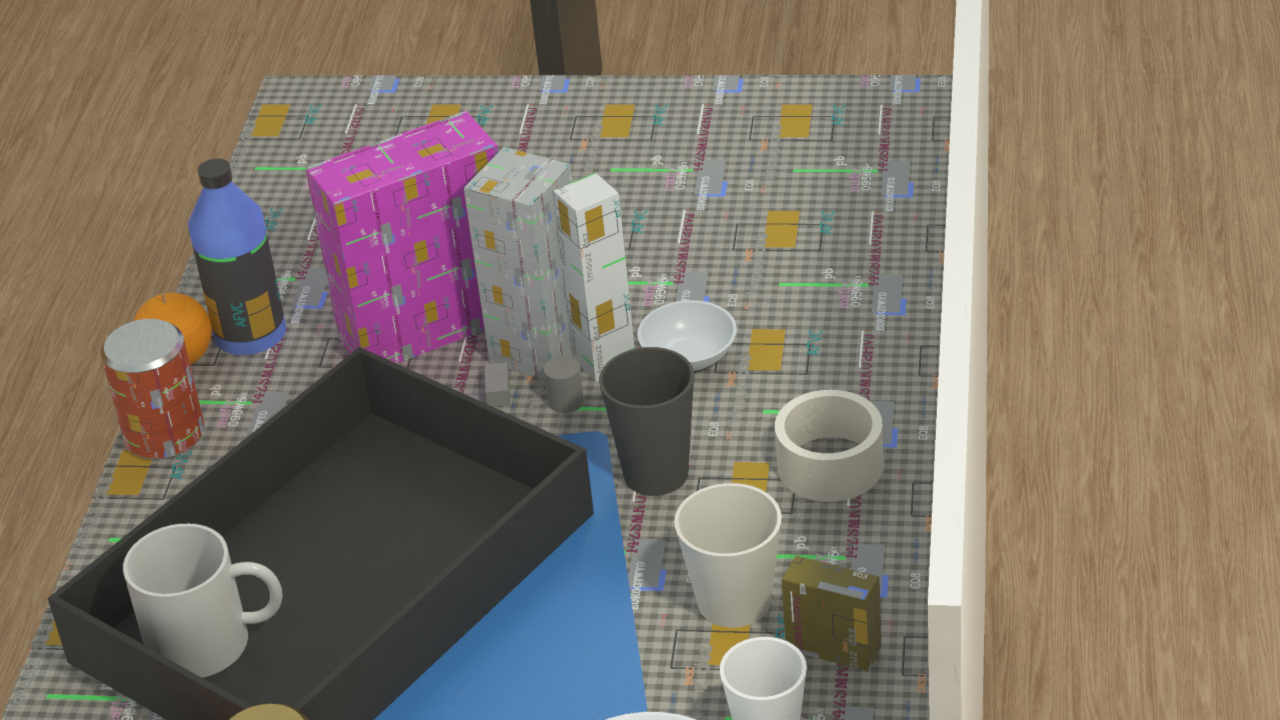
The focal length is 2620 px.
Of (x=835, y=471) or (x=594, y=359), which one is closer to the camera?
(x=835, y=471)

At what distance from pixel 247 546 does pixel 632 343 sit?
401 mm

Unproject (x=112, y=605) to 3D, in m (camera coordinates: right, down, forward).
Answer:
(-0.441, 0.205, 2.190)

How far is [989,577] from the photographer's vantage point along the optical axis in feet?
10.63

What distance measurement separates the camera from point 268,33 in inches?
171.75

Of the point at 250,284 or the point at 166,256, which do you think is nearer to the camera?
the point at 250,284

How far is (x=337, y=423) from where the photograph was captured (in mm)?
2356

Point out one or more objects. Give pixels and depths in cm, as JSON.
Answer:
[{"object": "bowl", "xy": [690, 331], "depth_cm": 244.3}, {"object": "can", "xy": [152, 388], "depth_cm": 231.5}]

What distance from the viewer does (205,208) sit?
2.39 meters

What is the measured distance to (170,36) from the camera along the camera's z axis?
4.38 meters

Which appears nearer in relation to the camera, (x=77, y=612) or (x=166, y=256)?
(x=77, y=612)

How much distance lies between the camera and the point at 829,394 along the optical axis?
229.3cm

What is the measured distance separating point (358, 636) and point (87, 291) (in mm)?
1802

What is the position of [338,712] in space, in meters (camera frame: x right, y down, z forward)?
(-0.236, 0.276, 2.056)

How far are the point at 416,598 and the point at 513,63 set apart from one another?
2238 millimetres

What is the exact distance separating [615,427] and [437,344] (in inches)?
11.32

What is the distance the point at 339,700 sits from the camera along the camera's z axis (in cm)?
205.1

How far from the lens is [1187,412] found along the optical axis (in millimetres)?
3448
